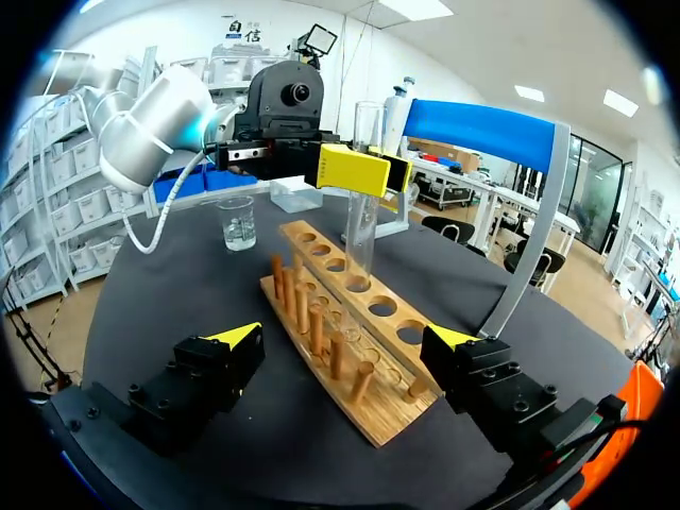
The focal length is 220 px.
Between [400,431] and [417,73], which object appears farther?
[417,73]

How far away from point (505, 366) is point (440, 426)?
144 millimetres

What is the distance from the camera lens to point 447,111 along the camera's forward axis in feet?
0.803

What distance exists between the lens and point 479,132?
0.215 metres

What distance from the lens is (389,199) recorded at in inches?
87.25

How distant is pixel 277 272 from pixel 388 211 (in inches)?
16.24

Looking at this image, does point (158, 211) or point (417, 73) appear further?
point (417, 73)

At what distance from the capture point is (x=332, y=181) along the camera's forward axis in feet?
0.408

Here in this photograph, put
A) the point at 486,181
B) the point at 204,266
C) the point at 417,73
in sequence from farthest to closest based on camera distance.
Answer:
1. the point at 417,73
2. the point at 486,181
3. the point at 204,266

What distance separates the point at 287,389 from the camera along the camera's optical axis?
0.170 metres

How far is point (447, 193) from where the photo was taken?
3.028m

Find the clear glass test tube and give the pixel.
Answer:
[361, 236]

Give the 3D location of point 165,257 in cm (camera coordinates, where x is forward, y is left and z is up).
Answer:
(32.1, 33.6, -1.8)

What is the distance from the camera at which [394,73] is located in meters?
2.445

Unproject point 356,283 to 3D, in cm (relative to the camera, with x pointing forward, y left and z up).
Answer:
(17.5, -0.9, -2.8)

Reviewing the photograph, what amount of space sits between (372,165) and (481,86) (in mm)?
5570

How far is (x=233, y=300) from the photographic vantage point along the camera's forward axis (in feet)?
0.857

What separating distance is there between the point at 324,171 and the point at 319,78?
0.407 feet
